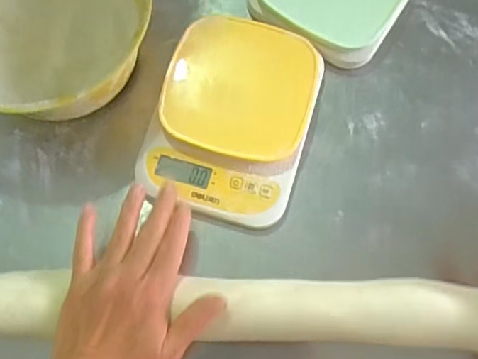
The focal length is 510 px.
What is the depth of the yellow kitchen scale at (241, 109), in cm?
50.0
